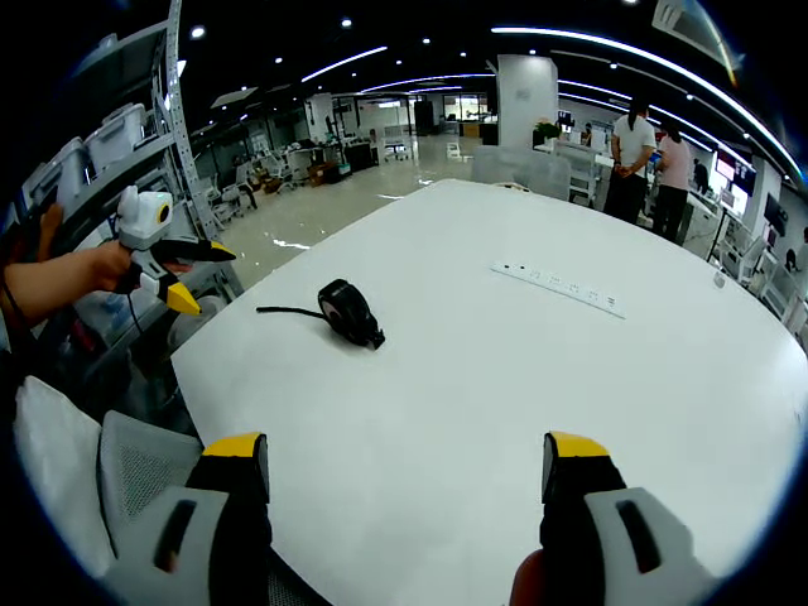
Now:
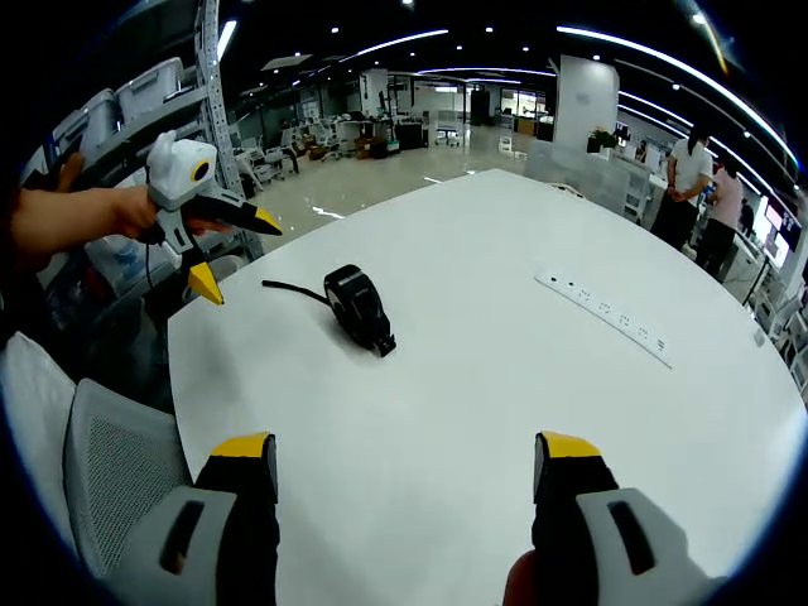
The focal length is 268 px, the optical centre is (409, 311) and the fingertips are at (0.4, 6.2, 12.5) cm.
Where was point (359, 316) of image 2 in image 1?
[353, 319]
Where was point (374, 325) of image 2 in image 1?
[365, 324]
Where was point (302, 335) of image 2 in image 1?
[303, 345]
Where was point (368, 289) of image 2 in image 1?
[356, 296]
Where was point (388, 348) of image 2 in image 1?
[379, 341]
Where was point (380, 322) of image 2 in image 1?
[370, 322]
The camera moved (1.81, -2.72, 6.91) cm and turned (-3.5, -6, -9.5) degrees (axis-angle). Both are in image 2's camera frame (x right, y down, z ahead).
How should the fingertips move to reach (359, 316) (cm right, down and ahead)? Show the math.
Match in image 1: (353, 319)
Lens distortion: small
Without the rotation = (353, 319) rotated by (3.5, 6, 9.5) degrees = (382, 296)
Disparity in x = 382 − 359 = 23 px
Pixels from centre = 382 − 409 = -27 px
Depth = (focal length × move right − pixels from centre × move ahead) ÷ disparity = (268 × 1.81 − (-27) × 6.91) ÷ 23 = (485.08 − (-186.57)) ÷ 23 = 671.65 ÷ 23 = 29.2 cm
Right of the camera = (x − centre x) × depth ÷ focal length = (359 − 409) × 29.2 ÷ 268 = -5.4 cm
Down from the camera = (y − centre y) × depth ÷ focal length = (316 − 311) × 29.2 ÷ 268 = 0.5 cm
Offset = (right, down, depth) − fingertips = (-5.4, 0.5, 29.2) − (0.4, 6.2, 12.5) = (-5.8, -5.7, 16.7) cm
Is that point where the fingertips would close? no
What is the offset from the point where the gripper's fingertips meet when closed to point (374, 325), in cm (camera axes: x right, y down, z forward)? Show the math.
Match in image 1: (365, 324)
Lens distortion: small
Without the rotation = (365, 324) rotated by (3.5, 6, 9.5) degrees = (393, 303)
Disparity in y = 303 − 325 = -22 px
Pixels from centre = 303 − 311 = -8 px
Depth = (focal length × move down − pixels from centre × move ahead) ÷ disparity = (268 × (-2.72) − (-8) × 6.91) ÷ (-22) = (-728.96 − (-55.28)) ÷ (-22) = -673.68 ÷ (-22) = 30.6 cm
Right of the camera = (x − centre x) × depth ÷ focal length = (374 − 409) × 30.6 ÷ 268 = -4.0 cm
Down from the camera = (y − centre y) × depth ÷ focal length = (325 − 311) × 30.6 ÷ 268 = 1.6 cm
Offset = (right, down, depth) − fingertips = (-4.0, 1.6, 30.6) − (0.4, 6.2, 12.5) = (-4.4, -4.6, 18.1) cm
Is that point where the fingertips would close? no
